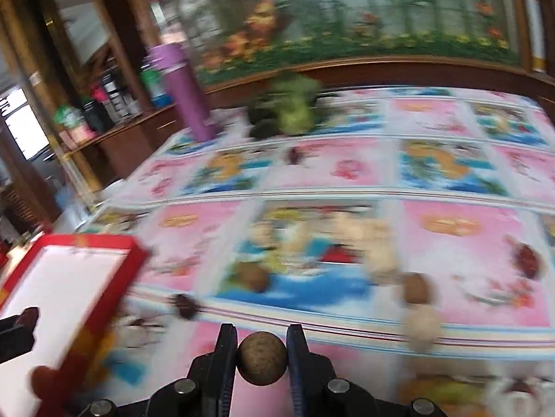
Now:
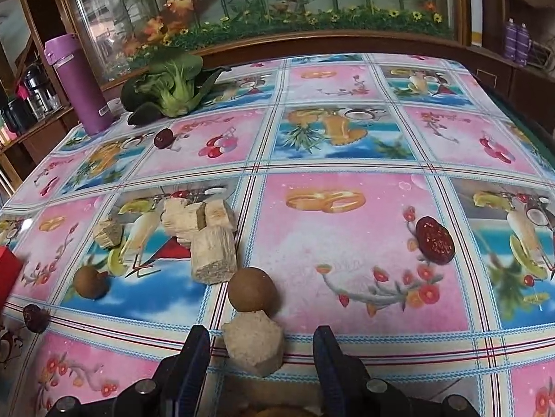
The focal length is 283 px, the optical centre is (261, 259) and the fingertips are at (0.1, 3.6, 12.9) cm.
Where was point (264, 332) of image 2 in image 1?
[435, 320]
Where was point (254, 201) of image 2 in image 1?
[398, 221]
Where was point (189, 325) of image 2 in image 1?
[368, 317]
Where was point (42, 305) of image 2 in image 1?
[188, 295]
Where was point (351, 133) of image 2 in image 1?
[458, 169]
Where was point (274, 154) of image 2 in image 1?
[402, 182]
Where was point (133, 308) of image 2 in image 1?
[303, 301]
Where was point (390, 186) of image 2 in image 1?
[495, 217]
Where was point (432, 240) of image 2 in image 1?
[527, 261]
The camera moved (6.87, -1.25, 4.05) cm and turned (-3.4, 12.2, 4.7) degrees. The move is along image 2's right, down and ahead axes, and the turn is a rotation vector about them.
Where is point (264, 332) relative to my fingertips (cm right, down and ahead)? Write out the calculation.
Match in image 1: (435, 320)
Lens distortion: too large to triangulate
Depth by eye ≈ 11.7 cm
Right of the camera = (x - centre x) · depth / focal length = (264 - 261) · 11.7 / 283 = 0.1 cm
Down from the camera = (y - centre y) · depth / focal length = (332 - 259) · 11.7 / 283 = 3.0 cm
Offset = (right, down, depth) - fingertips = (0.1, 3.0, 11.7) - (0.1, 3.6, 12.9) = (0.0, -0.6, -1.2) cm
If I closed now, would that point be between the fingertips? yes
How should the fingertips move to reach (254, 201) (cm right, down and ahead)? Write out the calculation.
Match in image 1: (398, 221)
Lens distortion: too large to triangulate
Depth by eye ≈ 19.6 cm
Right of the camera = (x - centre x) · depth / focal length = (254 - 261) · 19.6 / 283 = -0.5 cm
Down from the camera = (y - centre y) · depth / focal length = (201 - 259) · 19.6 / 283 = -4.0 cm
Offset = (right, down, depth) - fingertips = (-0.5, -4.0, 19.6) - (0.1, 3.6, 12.9) = (-0.6, -7.6, 6.7) cm
If I closed now, would that point be between the fingertips? no
